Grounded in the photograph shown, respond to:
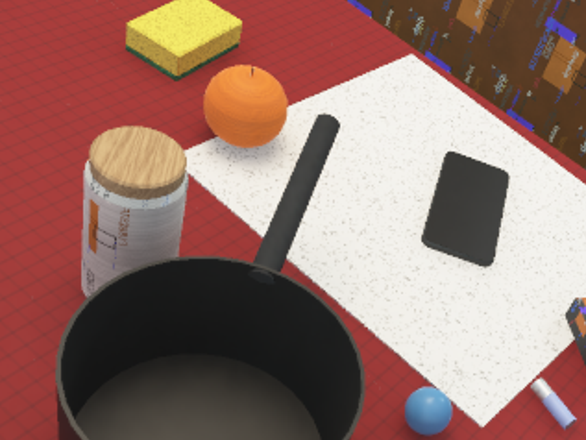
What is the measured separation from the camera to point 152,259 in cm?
73.2

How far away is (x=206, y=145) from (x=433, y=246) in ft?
0.819

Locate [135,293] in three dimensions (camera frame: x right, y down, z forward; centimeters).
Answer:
(-11.1, 5.3, 68.0)

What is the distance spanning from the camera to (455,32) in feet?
4.608

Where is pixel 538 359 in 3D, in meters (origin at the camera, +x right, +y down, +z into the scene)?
(0.229, 0.130, 0.823)

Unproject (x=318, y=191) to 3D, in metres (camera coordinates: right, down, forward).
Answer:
(0.027, -0.029, 0.933)

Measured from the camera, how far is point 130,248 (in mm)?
717

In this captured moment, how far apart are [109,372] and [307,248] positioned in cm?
23.2

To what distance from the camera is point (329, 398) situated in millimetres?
696

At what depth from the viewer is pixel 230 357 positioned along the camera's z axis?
0.761m

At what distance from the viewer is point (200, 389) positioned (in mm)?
735

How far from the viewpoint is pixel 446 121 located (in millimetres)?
1065

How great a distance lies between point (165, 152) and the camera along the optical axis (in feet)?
2.322

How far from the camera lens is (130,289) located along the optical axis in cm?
67.3
